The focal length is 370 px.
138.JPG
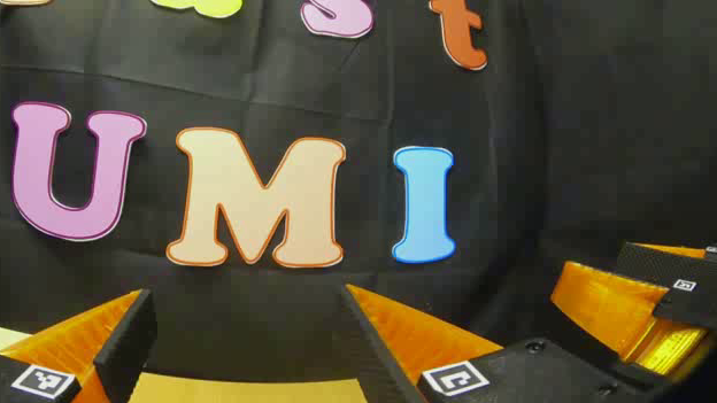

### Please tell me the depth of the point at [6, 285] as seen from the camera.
0.472 m

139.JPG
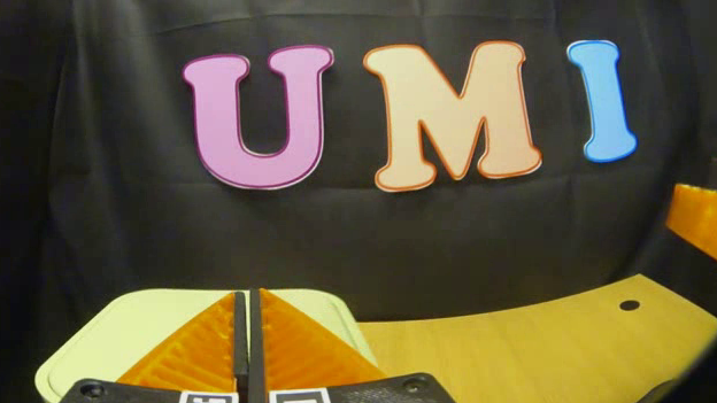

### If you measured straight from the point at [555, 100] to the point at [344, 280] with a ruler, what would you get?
0.591 m

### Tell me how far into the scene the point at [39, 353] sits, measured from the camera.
0.560 m

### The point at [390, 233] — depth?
0.703 m

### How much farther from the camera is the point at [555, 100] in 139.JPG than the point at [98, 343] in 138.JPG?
0.579 m

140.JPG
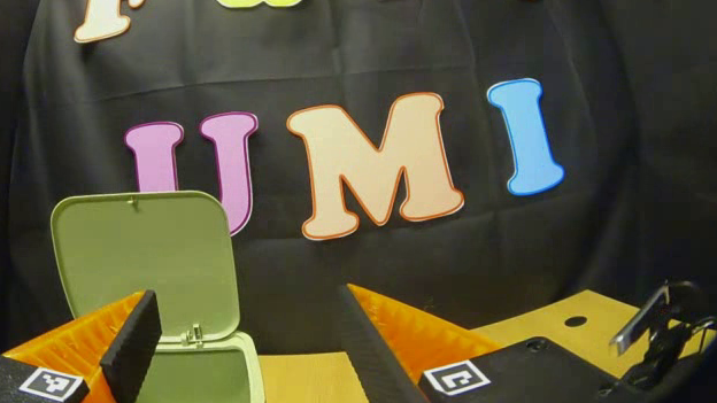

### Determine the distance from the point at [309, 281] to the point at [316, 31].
0.609 m

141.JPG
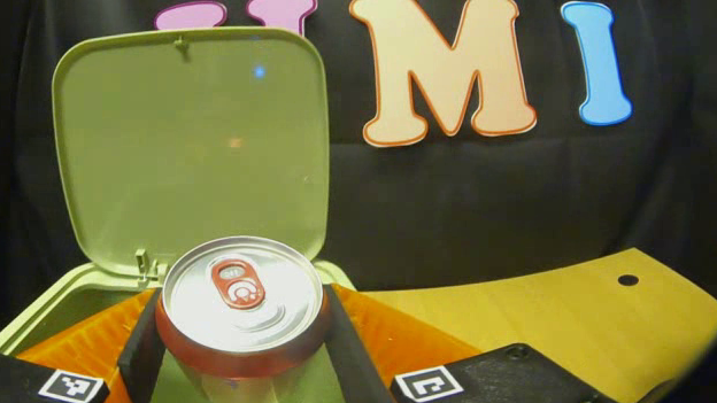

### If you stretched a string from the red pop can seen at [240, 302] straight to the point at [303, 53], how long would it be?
0.173 m

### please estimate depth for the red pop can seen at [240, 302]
0.121 m

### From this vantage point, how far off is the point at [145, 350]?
0.102 m

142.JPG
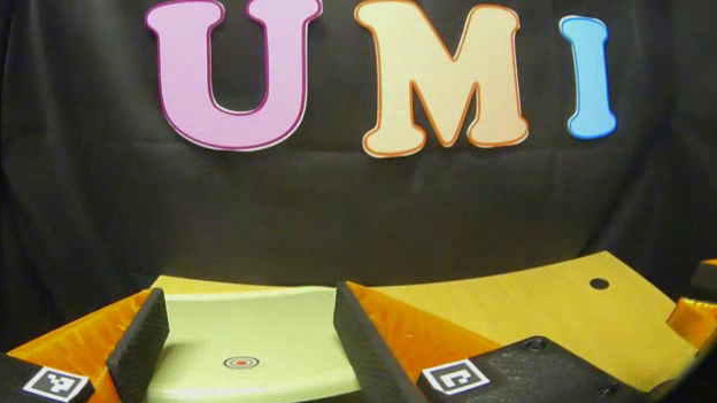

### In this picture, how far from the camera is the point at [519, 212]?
0.744 m

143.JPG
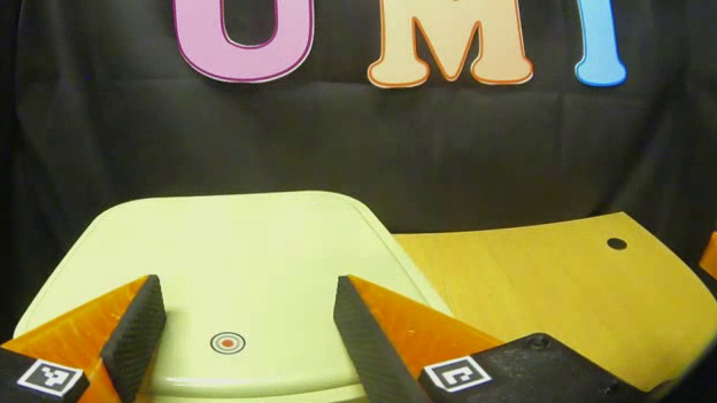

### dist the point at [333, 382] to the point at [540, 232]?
0.718 m

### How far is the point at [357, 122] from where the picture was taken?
0.644 m

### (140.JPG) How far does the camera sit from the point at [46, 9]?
0.579 m

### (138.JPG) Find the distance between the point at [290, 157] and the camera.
0.693 m

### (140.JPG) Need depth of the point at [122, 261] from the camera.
0.302 m

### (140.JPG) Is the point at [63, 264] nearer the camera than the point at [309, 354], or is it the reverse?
The point at [63, 264]

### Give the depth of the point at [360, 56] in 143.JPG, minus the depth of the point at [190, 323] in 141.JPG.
0.478 m

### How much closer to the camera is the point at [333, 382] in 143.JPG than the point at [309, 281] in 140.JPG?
0.606 m

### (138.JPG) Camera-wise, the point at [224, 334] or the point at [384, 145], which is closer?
The point at [224, 334]

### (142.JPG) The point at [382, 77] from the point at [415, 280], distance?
0.462 m

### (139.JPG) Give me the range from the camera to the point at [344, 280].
0.723 m

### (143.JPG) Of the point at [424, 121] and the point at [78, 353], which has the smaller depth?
The point at [78, 353]

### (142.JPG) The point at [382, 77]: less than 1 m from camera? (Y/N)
Y

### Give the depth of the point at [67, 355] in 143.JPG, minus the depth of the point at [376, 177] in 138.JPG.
-0.695 m

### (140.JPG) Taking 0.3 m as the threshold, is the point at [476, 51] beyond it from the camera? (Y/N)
Y

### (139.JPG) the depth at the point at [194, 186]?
0.682 m

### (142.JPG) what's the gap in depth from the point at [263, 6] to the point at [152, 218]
0.126 m

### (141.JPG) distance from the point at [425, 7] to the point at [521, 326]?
0.636 m

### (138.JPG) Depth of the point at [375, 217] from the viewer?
0.769 m

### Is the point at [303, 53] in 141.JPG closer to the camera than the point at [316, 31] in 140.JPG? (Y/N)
Y

